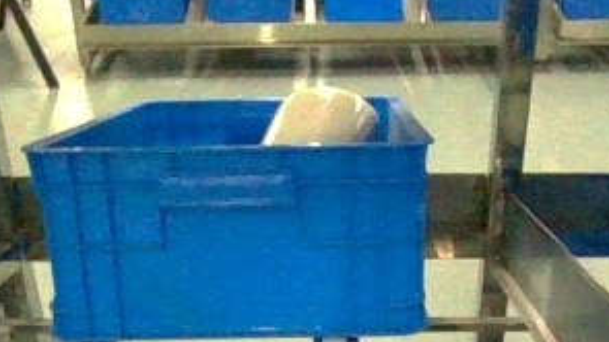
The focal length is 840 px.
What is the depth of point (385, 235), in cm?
66.9
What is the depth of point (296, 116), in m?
0.948
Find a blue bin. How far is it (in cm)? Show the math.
Location: (190, 229)
Edge pixels: (45, 223), (423, 214)
Size in pixels = sqrt((423 - 45)**2 + (223 - 214)**2) = 378 px
Real size ~ 29.6 cm
Depth = focal length * real size / size in pixels = 840 * 29.6 / 378 = 65.8 cm
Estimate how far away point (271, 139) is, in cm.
93.2
